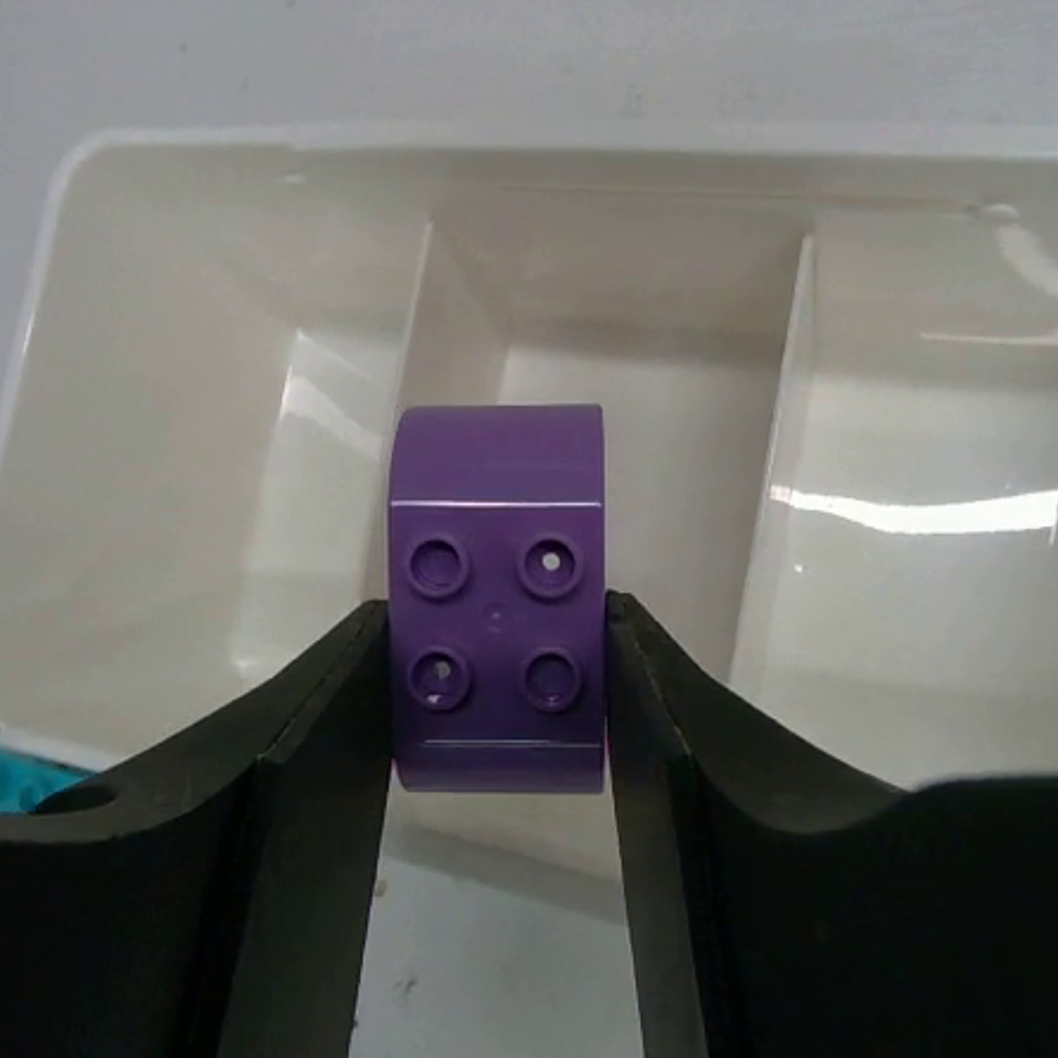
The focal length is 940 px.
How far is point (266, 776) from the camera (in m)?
0.080
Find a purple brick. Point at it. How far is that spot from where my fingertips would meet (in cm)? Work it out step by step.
Where the fingertips would meet: at (500, 616), depth ~ 14.9 cm
Purple brick: at (494, 513), depth ~ 13.3 cm
Forward = object depth - fingertip depth = 13.3 - 14.9 = -1.6 cm
Right of the fingertips ~ 0.0 cm
Down from the fingertips ~ -1.7 cm
Total distance = sqrt(forward**2 + right**2 + down**2) = sqrt((-1.6)**2 + 0.0**2 + (-1.7)**2) = 2.3 cm
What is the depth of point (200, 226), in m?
0.246
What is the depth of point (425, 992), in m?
0.257
